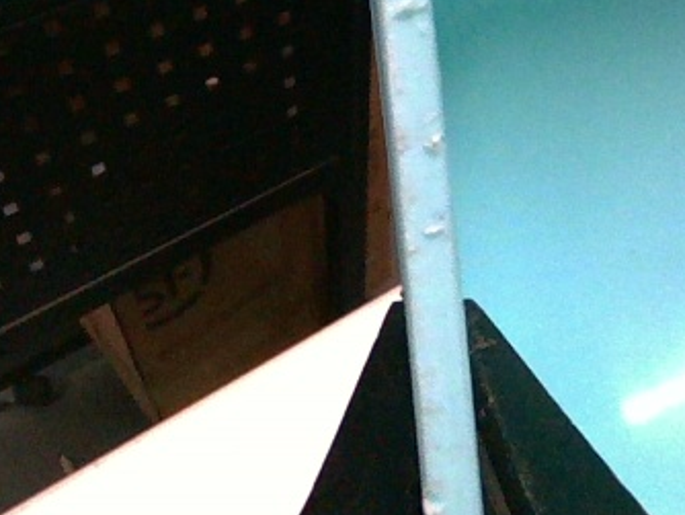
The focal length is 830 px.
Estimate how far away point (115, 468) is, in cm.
44.1
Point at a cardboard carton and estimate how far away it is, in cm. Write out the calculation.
Position in the image: (228, 302)
Opposite edges: (120, 370), (328, 250)
Span in the image = sqrt((328 - 120)**2 + (370 - 250)**2) = 240 px
True span ~ 29.3 cm
Depth = focal length * true span / span in the image = 830 * 29.3 / 240 = 101.3 cm
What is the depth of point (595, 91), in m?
0.17
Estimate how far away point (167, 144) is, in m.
0.69
